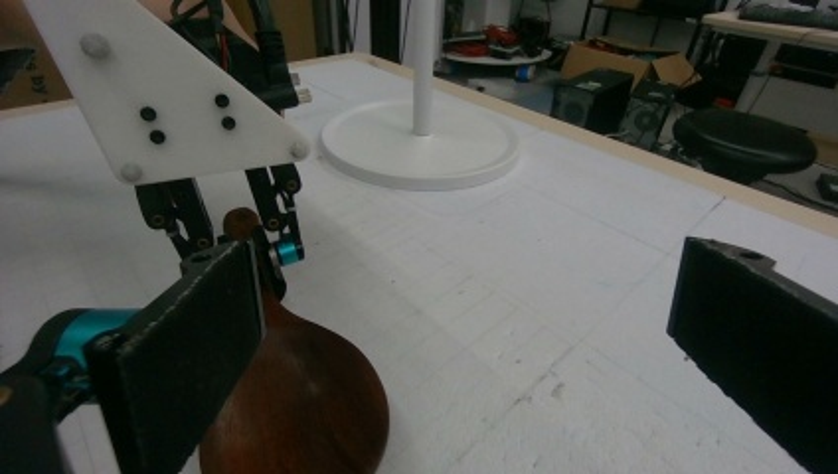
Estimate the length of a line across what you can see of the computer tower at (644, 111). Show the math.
True size ≈ 14.0 cm
Endpoints: (628, 105), (665, 120)
Size in the image = √((665 - 628)² + (120 - 105)²) = 40 px
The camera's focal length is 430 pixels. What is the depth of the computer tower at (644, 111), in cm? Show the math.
Depth = focal length · true size / size in the image = 430 · 14.0 / 40 = 150.5 cm
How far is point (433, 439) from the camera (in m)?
0.197
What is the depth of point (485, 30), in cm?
280.9
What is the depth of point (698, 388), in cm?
22.3
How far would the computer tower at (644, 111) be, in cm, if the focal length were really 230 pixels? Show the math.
Depth = focal length · true size / size in the image = 230 · 14.0 / 40 = 80.5 cm
